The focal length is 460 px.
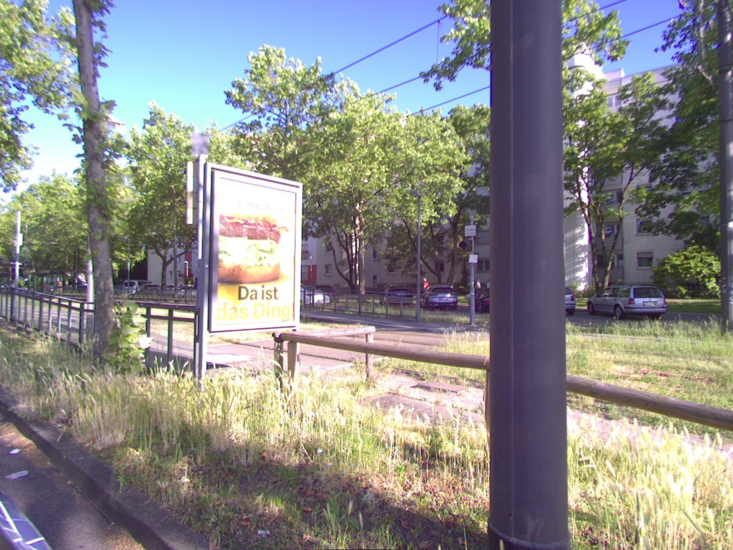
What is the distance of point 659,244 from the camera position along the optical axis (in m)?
37.6

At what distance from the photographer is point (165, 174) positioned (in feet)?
95.8

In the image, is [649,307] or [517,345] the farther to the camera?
[649,307]

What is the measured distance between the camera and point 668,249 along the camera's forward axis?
3723 cm

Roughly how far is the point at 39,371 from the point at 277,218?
4.46 meters

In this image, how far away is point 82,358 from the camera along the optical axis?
7.88 m

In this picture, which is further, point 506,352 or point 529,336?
point 529,336

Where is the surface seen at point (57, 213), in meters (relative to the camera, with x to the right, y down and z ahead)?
(-31.05, -5.98, 45.42)

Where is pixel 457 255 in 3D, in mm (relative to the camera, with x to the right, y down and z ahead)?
(8496, -1797, 42681)

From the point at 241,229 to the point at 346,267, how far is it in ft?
150

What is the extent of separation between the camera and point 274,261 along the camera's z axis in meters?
5.95

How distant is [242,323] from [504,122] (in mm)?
4413

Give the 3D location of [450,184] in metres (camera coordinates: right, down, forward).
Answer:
(4.90, -5.12, 26.88)

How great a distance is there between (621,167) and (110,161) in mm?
33718

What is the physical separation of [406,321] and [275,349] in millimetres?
7696

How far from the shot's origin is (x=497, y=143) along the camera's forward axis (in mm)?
2088

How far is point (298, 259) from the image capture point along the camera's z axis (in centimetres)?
624

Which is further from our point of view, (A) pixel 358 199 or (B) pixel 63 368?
(A) pixel 358 199

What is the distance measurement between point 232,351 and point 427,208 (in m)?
27.8

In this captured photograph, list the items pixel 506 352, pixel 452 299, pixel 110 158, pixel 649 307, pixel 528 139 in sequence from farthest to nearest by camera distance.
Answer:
1. pixel 452 299
2. pixel 649 307
3. pixel 506 352
4. pixel 110 158
5. pixel 528 139

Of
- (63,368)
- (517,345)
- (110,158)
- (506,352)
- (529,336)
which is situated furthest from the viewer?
(529,336)

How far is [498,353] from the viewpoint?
28.1 feet

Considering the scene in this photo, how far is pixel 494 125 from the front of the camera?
80.8 inches
